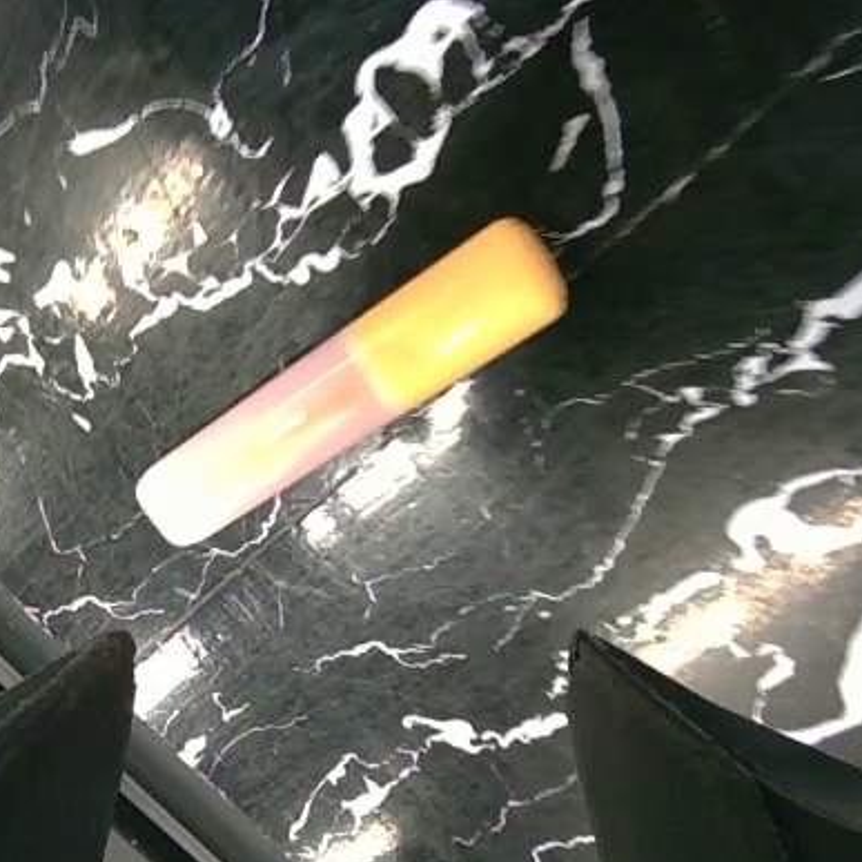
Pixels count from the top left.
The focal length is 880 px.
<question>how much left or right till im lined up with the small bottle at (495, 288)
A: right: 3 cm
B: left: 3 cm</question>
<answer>A</answer>
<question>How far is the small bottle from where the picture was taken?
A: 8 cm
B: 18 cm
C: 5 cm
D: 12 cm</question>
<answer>B</answer>
